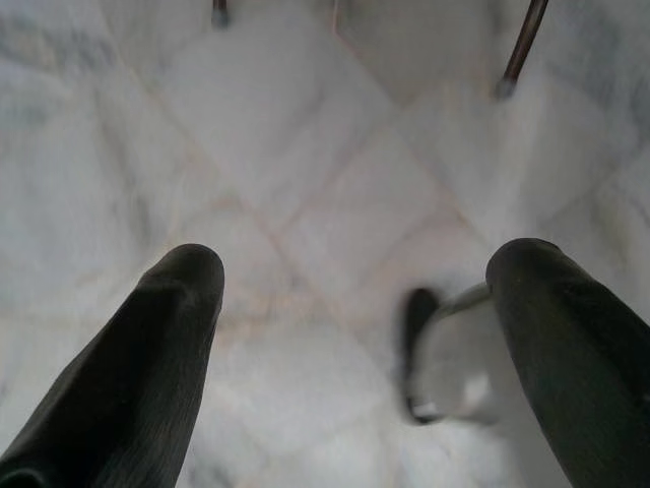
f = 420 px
How far apart, point to point, are the spot at 516,194 and the spot at 499,141?
(1) 3.8 cm (2) 17.3 cm (3) 8.1 cm
-> 3
How far apart, point to point, are the spot at 499,260 and the spot at 537,332?
(1) 4.6 cm (2) 2.5 cm
-> 2
How far apart, point to point, are the spot at 452,452 and the spot at 136,214?
(1) 60.3 cm (2) 111.3 cm
-> 1
Which one is more distant from the lens: the spot at 537,332 or the spot at 367,84?
(1) the spot at 367,84 (2) the spot at 537,332
-> 1
From where this photo was taken, how far away is the spot at 516,194?
(1) 14.8 cm (2) 7.4 cm (3) 59.7 cm (4) 29.8 cm
-> 3
From where this photo was taken, how far away is the spot at 499,141?
(1) 59.9 cm (2) 33.9 cm
-> 1
